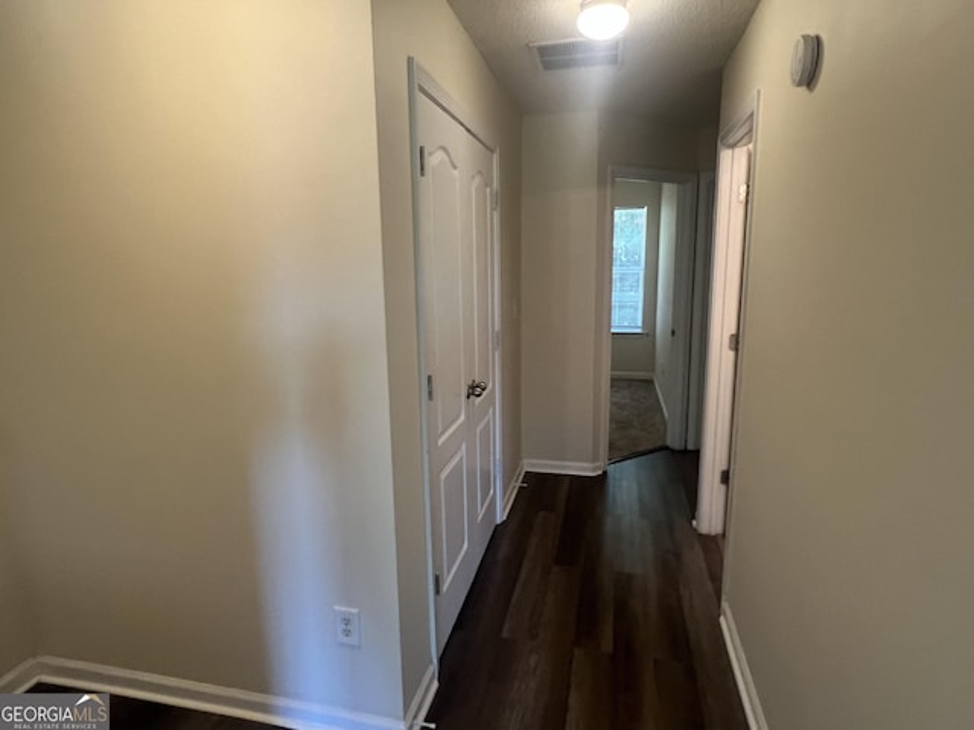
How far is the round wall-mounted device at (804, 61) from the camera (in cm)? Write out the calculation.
Edge pixels: (809, 33), (802, 88)
Real span ≈ 13.5 cm
Apparent span = √((809 − 802)² + (88 − 33)²) = 55 px
Focal length ≈ 560 px
Depth = focal length × real span ÷ apparent span = 560 × 13.5 ÷ 55 = 137.5 cm
